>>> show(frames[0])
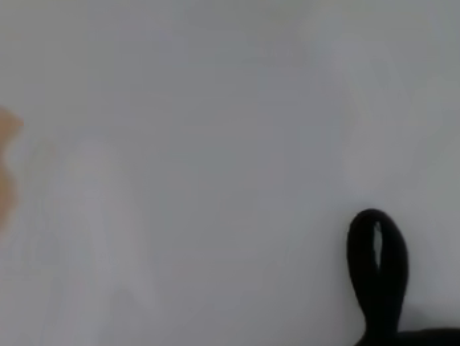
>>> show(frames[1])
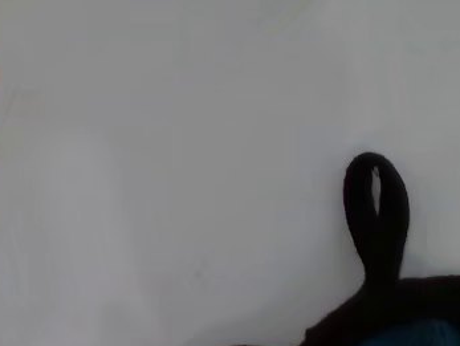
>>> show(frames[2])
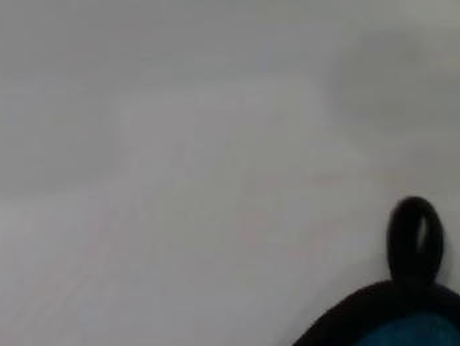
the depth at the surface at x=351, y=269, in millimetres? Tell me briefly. The camera is 215 mm from the surface at x=351, y=269.
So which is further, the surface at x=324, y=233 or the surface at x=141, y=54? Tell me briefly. The more distant is the surface at x=141, y=54.
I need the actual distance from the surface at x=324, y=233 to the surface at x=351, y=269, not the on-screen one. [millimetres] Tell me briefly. About 13 mm apart.
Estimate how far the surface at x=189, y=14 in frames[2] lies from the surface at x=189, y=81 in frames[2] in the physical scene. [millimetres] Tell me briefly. I'd say 27 mm.
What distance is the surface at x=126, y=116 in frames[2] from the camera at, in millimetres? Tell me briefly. I'd say 246 mm.
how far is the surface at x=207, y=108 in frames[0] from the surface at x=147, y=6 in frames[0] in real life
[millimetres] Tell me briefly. Looks like 37 mm.
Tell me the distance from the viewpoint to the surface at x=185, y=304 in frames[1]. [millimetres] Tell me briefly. It's 210 mm away.
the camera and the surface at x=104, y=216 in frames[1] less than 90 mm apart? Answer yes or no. no
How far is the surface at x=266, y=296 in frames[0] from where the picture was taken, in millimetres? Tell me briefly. Approximately 227 mm.
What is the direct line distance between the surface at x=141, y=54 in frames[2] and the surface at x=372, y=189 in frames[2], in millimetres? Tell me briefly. 86 mm or so.
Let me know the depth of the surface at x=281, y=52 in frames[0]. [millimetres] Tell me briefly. Maybe 245 mm.
